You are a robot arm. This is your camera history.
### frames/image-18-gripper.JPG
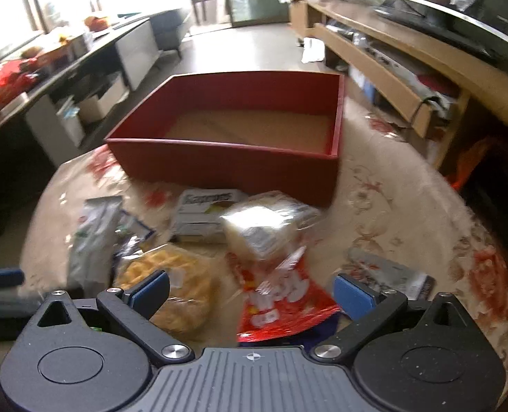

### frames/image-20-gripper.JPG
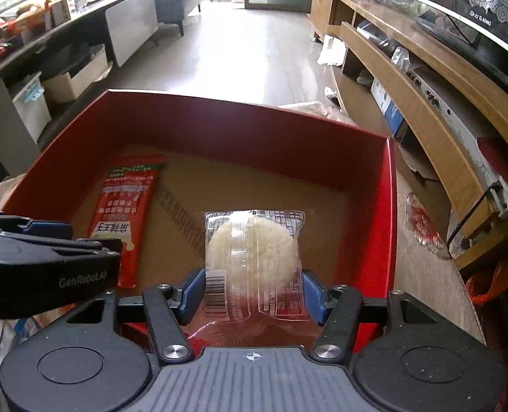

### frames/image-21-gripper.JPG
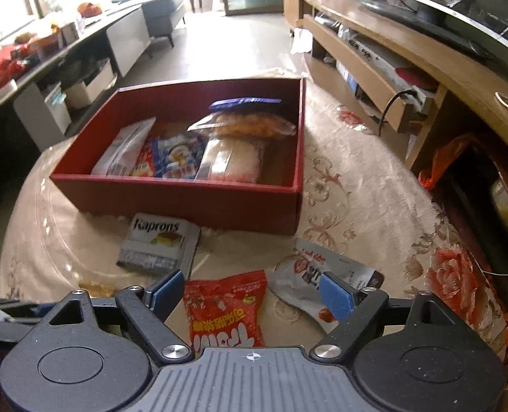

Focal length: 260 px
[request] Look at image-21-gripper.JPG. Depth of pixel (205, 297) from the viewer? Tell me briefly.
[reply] I'd say 196 mm.
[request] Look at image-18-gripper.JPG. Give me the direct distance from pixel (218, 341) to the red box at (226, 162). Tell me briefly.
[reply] That's roughly 161 mm.
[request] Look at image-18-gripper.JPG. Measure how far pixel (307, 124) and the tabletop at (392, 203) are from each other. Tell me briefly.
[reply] roughly 164 mm
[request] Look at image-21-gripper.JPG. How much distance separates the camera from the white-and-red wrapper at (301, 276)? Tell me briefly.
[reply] The white-and-red wrapper at (301, 276) sits about 200 mm away.
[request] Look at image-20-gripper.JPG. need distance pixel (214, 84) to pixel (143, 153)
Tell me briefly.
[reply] About 759 mm apart.
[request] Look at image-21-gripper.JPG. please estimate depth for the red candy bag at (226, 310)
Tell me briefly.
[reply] Close to 185 mm.
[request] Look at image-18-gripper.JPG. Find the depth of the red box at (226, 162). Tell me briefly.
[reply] Roughly 244 mm from the viewpoint.
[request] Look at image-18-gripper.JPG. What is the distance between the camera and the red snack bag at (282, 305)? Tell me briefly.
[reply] Roughly 184 mm from the viewpoint.
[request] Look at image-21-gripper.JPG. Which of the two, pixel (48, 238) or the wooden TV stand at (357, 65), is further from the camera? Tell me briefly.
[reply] The more distant is the wooden TV stand at (357, 65).
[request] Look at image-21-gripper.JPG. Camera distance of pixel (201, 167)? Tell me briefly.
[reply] It's 244 mm away.
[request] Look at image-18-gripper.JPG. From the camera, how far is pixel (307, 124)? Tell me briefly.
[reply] Somewhere near 342 mm.
